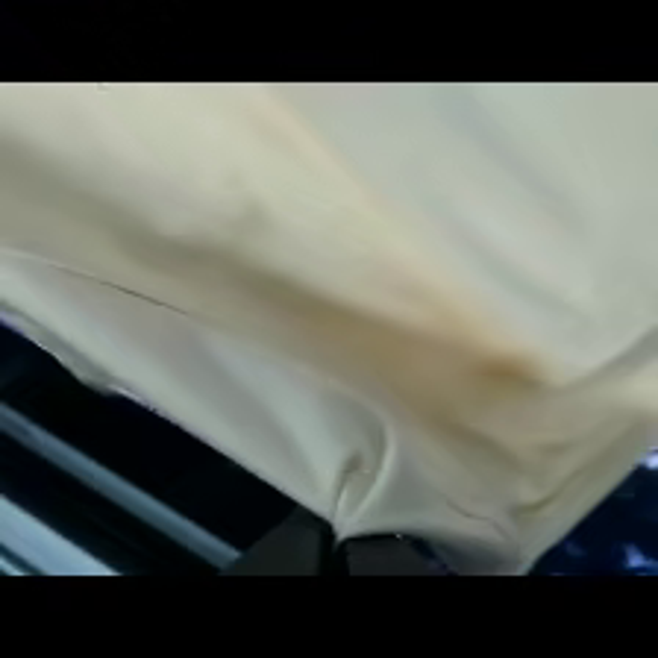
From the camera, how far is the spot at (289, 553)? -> 0.147 metres.
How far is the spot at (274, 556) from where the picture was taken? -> 0.144 metres.
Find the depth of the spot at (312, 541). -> 0.157 metres.
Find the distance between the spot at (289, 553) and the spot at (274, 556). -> 0.004 metres.
